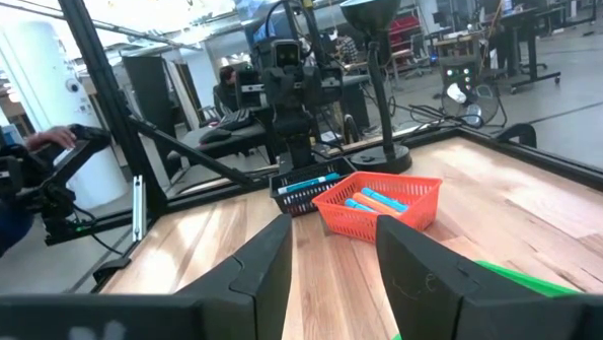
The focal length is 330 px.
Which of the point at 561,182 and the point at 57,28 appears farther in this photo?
the point at 57,28

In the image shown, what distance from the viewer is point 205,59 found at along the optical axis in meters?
4.43

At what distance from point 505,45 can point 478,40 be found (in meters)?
0.38

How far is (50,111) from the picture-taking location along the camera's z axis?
3.42m

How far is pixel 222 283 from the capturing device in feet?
0.20

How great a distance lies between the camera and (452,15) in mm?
4037

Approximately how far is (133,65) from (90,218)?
3025mm

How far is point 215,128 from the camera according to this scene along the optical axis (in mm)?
1272

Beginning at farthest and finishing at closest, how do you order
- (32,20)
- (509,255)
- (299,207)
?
1. (32,20)
2. (299,207)
3. (509,255)

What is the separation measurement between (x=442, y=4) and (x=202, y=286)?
4817mm

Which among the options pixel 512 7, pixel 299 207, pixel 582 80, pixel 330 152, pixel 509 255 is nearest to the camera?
pixel 509 255

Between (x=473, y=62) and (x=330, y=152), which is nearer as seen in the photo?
(x=330, y=152)

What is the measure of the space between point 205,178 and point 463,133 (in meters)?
0.72

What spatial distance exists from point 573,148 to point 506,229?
261.2 centimetres

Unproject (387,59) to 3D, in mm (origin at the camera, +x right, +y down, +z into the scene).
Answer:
(187, -240, 711)

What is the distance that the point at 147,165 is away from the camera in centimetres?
73.6

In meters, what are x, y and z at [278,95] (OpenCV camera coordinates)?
(-0.038, -0.120, 0.534)

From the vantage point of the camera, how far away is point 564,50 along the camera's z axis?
14.158 ft

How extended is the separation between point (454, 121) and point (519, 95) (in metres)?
3.63

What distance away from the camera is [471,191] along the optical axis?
1.642 ft

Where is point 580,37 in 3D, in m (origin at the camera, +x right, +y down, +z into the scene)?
(3.510, -1.673, 4.070)

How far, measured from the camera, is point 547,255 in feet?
1.11

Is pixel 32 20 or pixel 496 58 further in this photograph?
pixel 496 58
